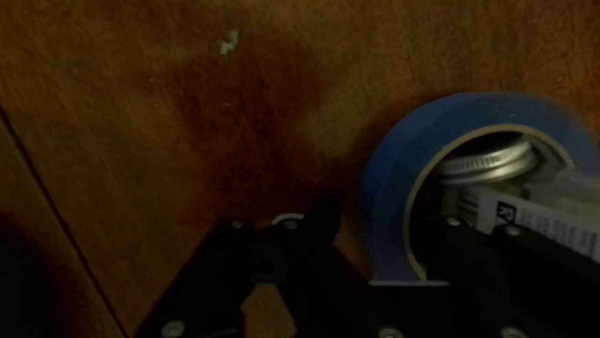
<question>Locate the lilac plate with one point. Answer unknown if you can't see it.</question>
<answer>unknown</answer>
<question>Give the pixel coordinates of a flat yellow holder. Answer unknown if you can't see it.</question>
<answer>unknown</answer>
